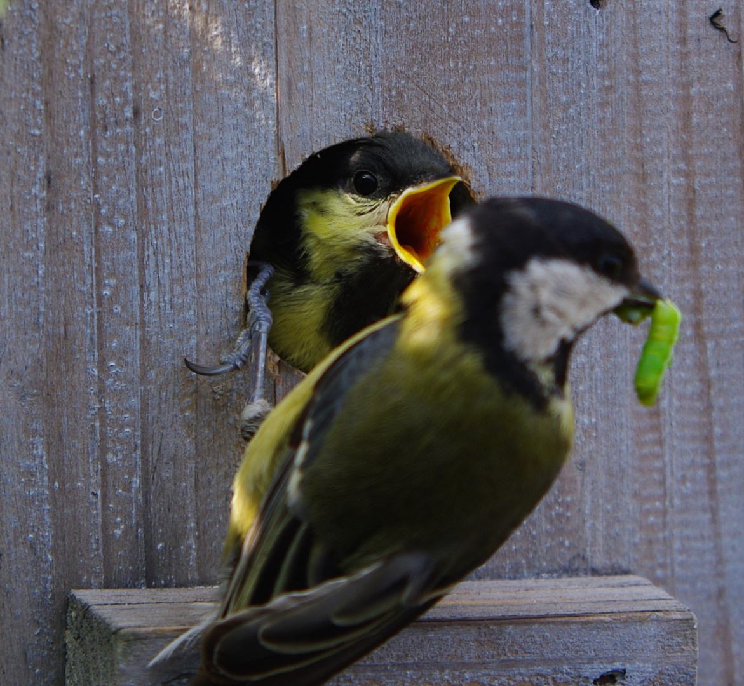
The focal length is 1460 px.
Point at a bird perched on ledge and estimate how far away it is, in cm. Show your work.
Position in the image: (415, 443)
Edge pixels: (207, 685), (594, 216)
Span in pixels = √((594 - 207)² + (685 - 216)²) = 608 px
Real span ≈ 10.2 cm
Depth = focal length × real span / span in pixels = 1460 × 10.2 / 608 = 24.5 cm
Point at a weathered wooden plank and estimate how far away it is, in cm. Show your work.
Position in the image: (433, 643)
Edge pixels: (67, 638), (692, 634)
Span in pixels = √((692 - 67)² + (638 - 634)²) = 625 px
Real span ≈ 11.2 cm
Depth = focal length × real span / span in pixels = 1460 × 11.2 / 625 = 26.2 cm
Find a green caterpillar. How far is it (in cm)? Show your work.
Position in the image: (657, 350)
Edge pixels: (643, 404), (670, 300)
Span in pixels = √((670 - 643)² + (404 - 300)²) = 107 px
Real span ≈ 1.8 cm
Depth = focal length × real span / span in pixels = 1460 × 1.8 / 107 = 24.6 cm
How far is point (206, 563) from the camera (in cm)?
28.5
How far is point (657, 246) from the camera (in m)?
0.308
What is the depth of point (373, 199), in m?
0.355
